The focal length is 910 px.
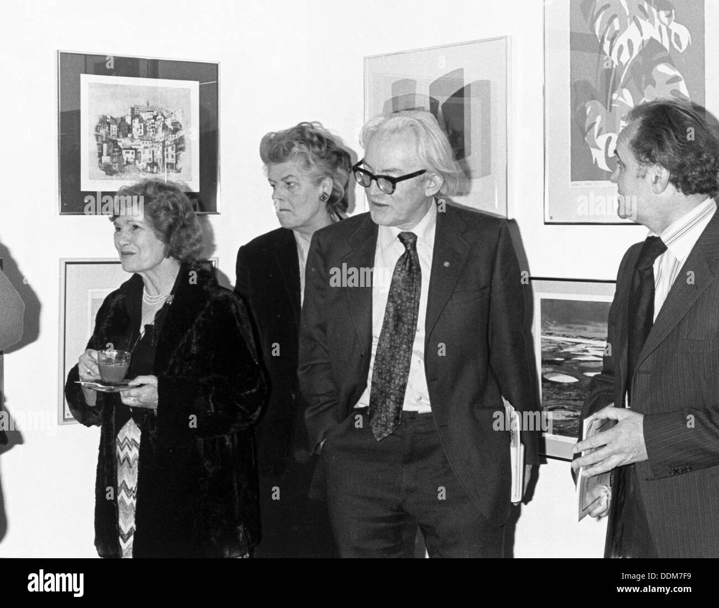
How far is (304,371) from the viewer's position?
9.50ft

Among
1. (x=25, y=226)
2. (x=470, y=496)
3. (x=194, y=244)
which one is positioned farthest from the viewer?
(x=25, y=226)

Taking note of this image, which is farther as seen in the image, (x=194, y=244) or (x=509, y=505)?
(x=194, y=244)

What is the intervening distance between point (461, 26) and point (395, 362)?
1.79 metres

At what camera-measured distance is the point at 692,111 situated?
2336 mm

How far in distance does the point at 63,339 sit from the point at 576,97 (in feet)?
7.66

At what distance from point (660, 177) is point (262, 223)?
2.48m

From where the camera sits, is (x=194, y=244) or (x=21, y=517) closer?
(x=194, y=244)

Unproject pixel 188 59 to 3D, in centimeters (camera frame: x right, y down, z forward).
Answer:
(-79, -113, 420)

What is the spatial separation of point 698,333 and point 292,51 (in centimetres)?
290

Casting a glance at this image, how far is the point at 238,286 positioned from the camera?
11.7 ft

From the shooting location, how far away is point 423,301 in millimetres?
2678

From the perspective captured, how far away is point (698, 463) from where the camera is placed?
7.20 ft

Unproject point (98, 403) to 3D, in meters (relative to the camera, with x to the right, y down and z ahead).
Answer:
(-0.92, 0.35, 3.19)

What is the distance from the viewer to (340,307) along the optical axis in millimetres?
2770

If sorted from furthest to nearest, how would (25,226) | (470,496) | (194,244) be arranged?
(25,226) → (194,244) → (470,496)

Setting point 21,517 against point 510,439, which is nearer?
point 510,439

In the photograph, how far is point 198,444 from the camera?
10.1 feet

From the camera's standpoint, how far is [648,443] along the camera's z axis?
222 cm

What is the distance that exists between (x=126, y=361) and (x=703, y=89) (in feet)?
6.80

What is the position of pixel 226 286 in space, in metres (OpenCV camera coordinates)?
(-0.64, -0.08, 4.38)

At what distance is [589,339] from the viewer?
338 cm

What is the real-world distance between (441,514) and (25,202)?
2.30 m
